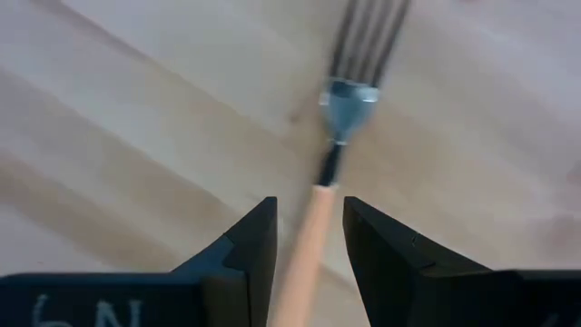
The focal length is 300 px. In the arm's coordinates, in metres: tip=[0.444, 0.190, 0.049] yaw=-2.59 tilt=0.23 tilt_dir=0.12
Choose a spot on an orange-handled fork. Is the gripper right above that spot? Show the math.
Orange-handled fork: pixel (320, 213)
Where the gripper would land: (327, 178)
Offset right in the picture ≈ -0.003 m
Offset up in the picture ≈ -0.020 m
Picture right, in the arm's axes = (cos(yaw), sin(yaw)) = (cos(-2.59), sin(-2.59)) = (-0.852, -0.524)
Picture up, in the arm's axes = (-sin(yaw), cos(yaw)) = (0.524, -0.852)
Move = offset right · picture right + offset up · picture up = -0.003 · (-0.852, -0.524) + (-0.020) · (0.524, -0.852) = (-0.008, 0.019) m
New position = tip + move = (0.444, 0.190) + (-0.008, 0.019) = (0.436, 0.209) m
Distance to move = √((-0.008)² + 0.019²) = 0.021 m
Lined up (within 0.02 m)? 0.021 ≥ 0.02, so no
